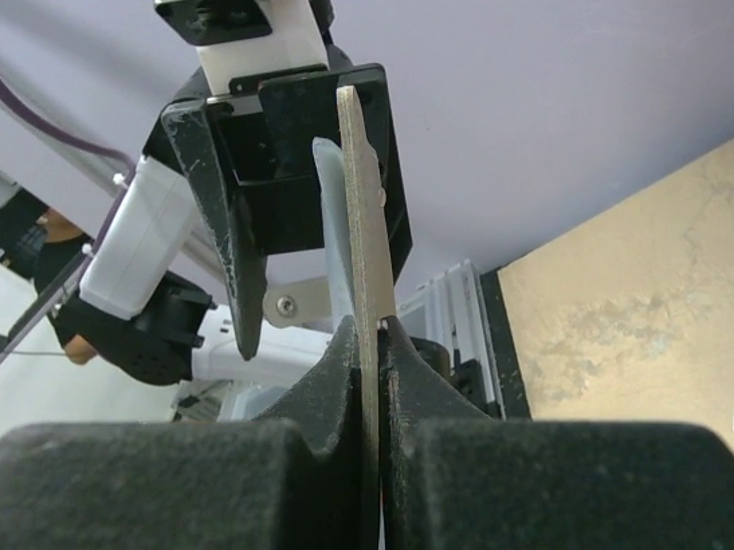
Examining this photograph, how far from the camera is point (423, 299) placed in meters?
0.842

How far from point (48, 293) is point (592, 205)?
1122 millimetres

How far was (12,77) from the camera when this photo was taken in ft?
2.198

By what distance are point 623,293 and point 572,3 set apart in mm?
334

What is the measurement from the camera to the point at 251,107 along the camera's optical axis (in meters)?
0.248

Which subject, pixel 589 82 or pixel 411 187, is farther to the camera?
pixel 411 187

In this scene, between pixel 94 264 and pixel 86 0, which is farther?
pixel 86 0

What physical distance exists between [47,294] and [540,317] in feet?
3.453

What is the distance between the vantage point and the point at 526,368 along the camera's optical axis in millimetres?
626

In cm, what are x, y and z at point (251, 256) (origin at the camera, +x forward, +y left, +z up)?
(26.5, 5.8, 0.9)

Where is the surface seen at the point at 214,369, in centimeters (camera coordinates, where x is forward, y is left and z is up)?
(51.0, 14.7, -9.1)

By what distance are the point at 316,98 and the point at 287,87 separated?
1.4 centimetres

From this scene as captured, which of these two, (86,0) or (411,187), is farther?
(411,187)

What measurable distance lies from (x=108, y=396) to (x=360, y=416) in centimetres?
300.7

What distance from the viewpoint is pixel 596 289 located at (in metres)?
0.627

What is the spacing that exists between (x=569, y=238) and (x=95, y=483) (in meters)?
0.747

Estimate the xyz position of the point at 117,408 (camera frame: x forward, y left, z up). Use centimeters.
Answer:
(272.6, 128.6, -68.7)

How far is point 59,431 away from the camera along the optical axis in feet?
0.114

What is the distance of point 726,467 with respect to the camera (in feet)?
0.107

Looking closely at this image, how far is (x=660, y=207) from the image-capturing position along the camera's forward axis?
639mm

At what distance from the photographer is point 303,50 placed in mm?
245

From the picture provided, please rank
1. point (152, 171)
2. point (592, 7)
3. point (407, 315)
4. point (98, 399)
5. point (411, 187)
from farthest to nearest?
point (98, 399) → point (407, 315) → point (411, 187) → point (592, 7) → point (152, 171)

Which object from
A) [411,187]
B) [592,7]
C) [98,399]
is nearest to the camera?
[592,7]
